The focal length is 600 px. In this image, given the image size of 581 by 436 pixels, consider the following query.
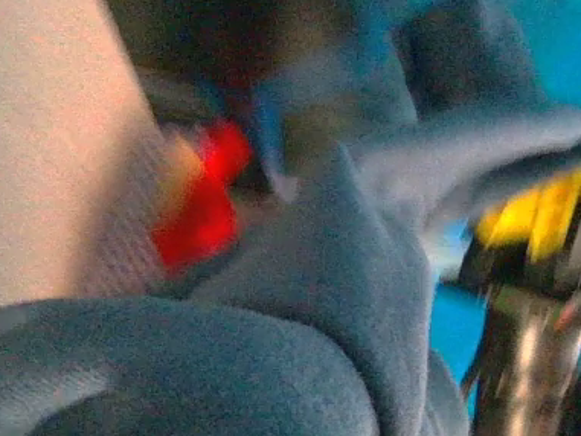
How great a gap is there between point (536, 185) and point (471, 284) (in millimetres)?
74

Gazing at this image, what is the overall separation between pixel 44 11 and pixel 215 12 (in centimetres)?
14.2

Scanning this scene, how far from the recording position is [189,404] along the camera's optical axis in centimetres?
7.5

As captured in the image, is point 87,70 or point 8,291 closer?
point 8,291

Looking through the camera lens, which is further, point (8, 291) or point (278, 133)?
point (278, 133)

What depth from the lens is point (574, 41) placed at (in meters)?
0.479

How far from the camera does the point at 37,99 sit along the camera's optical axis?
0.497 meters

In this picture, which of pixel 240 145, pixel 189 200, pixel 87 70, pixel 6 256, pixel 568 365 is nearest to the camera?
pixel 568 365

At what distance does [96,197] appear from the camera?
2.070 ft

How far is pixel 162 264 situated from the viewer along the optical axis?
0.621m

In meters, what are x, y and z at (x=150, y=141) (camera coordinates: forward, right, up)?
(0.696, -0.159, 0.086)

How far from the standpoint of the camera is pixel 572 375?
332 millimetres

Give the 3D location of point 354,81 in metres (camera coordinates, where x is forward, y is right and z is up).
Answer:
(0.592, 0.063, 0.132)

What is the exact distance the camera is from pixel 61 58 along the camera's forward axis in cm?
52.2

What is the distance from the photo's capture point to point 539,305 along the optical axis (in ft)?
1.028

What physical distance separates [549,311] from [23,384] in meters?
0.293

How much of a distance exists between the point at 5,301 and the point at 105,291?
0.408 feet

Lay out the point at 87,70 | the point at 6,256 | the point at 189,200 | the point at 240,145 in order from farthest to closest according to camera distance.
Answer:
the point at 240,145
the point at 189,200
the point at 87,70
the point at 6,256

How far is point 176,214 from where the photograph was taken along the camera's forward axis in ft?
2.080

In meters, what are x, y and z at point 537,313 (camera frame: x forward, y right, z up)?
(0.315, 0.135, -0.052)

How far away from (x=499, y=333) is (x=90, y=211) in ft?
1.457

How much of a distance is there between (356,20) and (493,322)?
29.8 cm

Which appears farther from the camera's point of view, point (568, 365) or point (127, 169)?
point (127, 169)
